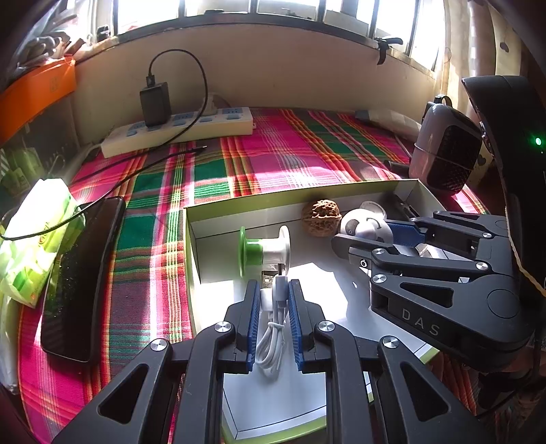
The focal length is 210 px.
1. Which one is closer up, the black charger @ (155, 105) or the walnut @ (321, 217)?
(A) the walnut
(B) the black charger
(A)
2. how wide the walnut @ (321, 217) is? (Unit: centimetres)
3.1 centimetres
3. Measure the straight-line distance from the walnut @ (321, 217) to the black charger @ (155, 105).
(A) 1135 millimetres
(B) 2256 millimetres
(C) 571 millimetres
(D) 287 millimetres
(D)
